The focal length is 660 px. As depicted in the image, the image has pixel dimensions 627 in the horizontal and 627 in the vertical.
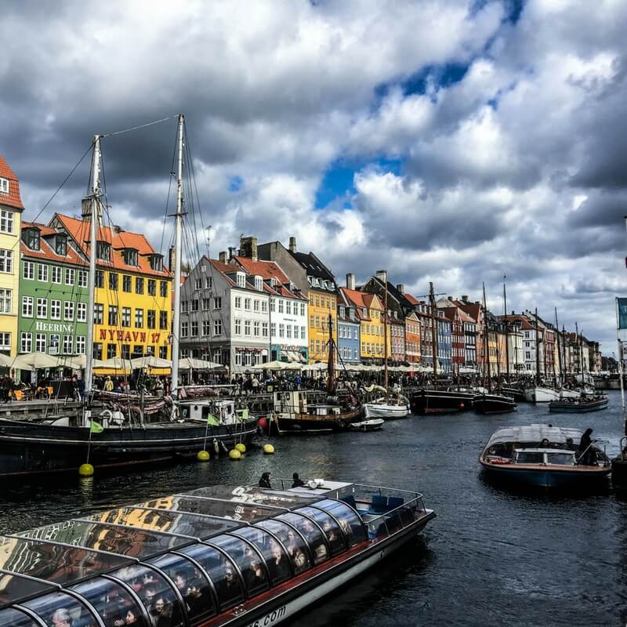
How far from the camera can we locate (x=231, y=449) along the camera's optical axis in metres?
37.6

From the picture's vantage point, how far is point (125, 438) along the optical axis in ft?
103

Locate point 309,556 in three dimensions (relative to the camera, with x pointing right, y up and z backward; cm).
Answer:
(-7, -481, -1304)

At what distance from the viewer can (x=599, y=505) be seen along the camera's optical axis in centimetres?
2288

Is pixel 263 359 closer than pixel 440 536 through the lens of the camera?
No

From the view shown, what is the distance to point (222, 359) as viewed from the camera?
71.2 metres

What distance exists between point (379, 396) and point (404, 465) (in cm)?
3679

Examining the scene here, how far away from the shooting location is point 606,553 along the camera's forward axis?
1766 cm

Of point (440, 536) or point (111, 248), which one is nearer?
point (440, 536)

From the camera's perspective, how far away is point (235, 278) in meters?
73.1

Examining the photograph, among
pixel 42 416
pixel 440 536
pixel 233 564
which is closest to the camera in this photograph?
pixel 233 564

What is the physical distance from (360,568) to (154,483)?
1567 cm

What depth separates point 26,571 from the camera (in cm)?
972

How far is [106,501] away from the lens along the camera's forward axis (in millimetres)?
24078

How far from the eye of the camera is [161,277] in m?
64.6

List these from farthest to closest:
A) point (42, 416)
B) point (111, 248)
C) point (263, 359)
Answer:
point (263, 359)
point (111, 248)
point (42, 416)

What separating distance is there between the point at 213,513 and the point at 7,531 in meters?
9.78

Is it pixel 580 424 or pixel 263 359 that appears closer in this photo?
pixel 580 424

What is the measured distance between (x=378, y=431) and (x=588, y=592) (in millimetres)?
36059

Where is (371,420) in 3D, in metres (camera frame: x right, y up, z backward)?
(4.69, -8.58, -52.78)

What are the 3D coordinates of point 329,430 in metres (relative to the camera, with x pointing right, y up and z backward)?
(1.22, -8.92, -50.09)

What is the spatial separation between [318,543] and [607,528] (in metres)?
11.2

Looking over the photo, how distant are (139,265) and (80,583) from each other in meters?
56.1
